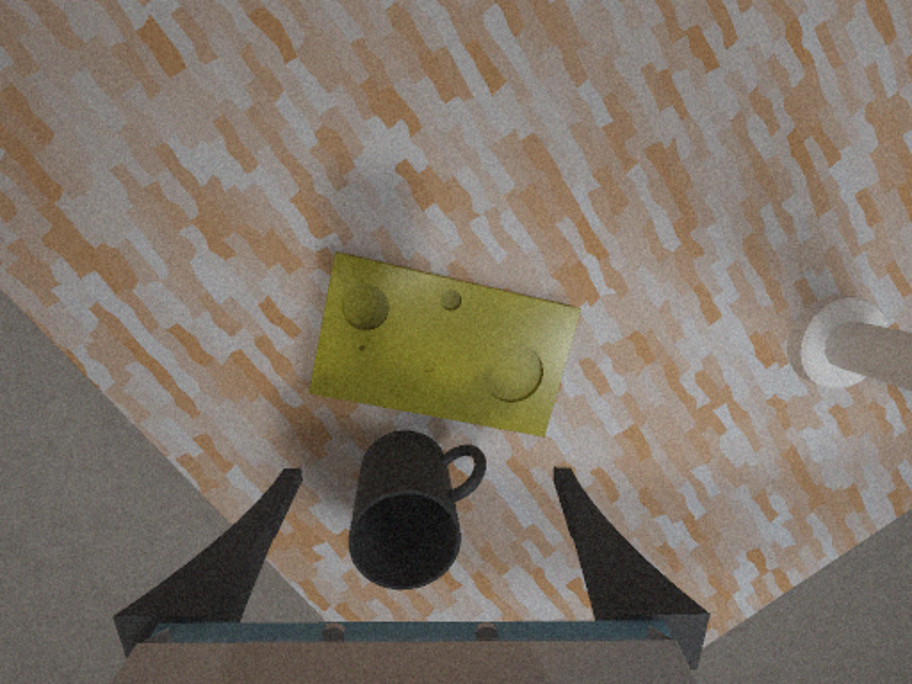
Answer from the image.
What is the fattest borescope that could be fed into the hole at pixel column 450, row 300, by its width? 1.8 cm
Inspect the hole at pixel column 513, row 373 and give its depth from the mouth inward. 0.8 cm
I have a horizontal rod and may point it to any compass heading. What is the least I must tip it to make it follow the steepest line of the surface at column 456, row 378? 0°
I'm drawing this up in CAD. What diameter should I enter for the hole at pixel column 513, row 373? 5.4 cm
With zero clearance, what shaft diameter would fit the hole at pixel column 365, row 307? 3.9 cm
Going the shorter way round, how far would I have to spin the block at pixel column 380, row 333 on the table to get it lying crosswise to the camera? 13°
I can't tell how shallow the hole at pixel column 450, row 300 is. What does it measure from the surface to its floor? 1.3 cm
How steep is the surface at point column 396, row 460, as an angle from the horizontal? 90°
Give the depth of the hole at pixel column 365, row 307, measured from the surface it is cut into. 1.4 cm
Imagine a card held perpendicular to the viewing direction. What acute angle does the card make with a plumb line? 76°
